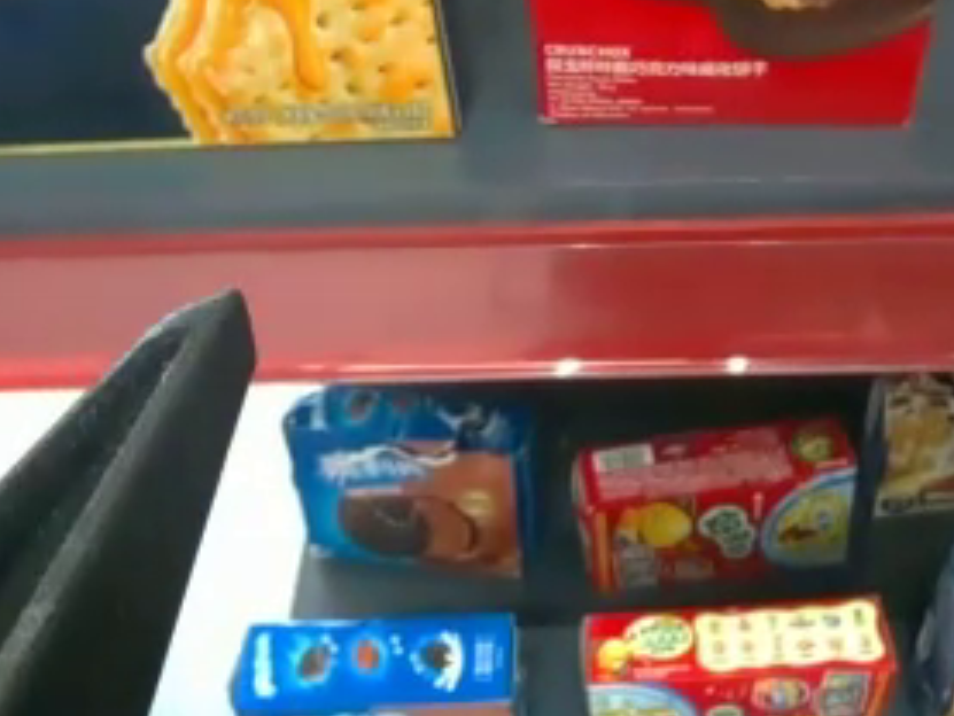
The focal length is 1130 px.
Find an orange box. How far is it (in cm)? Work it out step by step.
Location: (718, 679)
Edges: (585, 689), (898, 668)
Size in the image = √((898 - 585)² + (689 - 668)²) = 314 px
True size ≈ 14.5 cm
Depth = focal length · true size / size in the image = 1130 · 14.5 / 314 = 52.2 cm
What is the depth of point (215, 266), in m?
0.276
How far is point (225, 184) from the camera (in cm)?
28.2
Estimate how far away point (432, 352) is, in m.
0.289
